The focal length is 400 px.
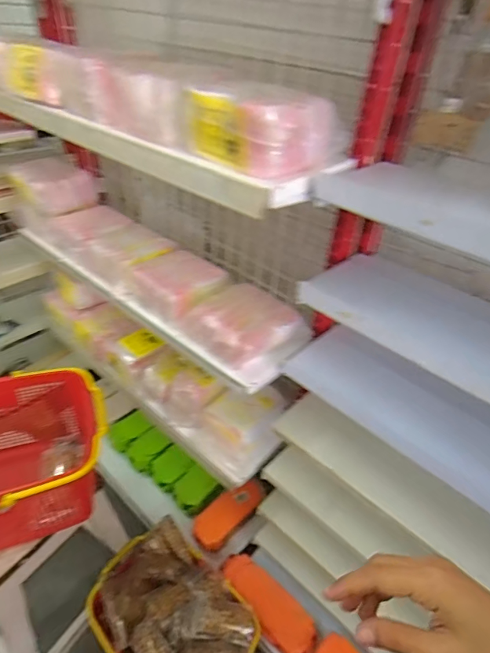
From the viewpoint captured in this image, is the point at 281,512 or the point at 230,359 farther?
the point at 281,512

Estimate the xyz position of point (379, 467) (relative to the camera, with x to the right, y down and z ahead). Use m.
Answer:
(0.238, 0.249, 0.704)

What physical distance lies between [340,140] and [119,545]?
3.738 feet

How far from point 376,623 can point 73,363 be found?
1.379m

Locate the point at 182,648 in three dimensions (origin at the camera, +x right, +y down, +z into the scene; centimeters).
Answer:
(-15.2, 78.0, 96.5)

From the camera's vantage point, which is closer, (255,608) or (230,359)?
(230,359)

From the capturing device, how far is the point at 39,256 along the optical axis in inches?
59.75

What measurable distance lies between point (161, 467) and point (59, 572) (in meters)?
0.437

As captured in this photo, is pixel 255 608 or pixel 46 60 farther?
pixel 255 608

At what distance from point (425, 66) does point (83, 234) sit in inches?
32.21

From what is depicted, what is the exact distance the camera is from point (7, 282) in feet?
4.978

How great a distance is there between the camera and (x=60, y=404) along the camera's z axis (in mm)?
1013

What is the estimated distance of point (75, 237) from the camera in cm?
101.6

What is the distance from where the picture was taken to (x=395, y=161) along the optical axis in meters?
0.715

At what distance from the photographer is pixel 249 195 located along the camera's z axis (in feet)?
1.737

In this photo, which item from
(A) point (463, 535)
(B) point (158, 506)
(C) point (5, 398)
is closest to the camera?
(A) point (463, 535)

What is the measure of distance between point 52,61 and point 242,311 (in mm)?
584

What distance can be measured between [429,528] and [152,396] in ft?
2.388

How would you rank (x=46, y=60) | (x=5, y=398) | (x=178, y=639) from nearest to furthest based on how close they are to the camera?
1. (x=46, y=60)
2. (x=5, y=398)
3. (x=178, y=639)

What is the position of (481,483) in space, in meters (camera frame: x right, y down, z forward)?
(0.349, 0.232, 0.587)

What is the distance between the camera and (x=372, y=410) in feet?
2.286

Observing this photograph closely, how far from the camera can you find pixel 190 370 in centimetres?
102.0

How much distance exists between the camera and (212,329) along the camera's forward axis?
0.771 meters
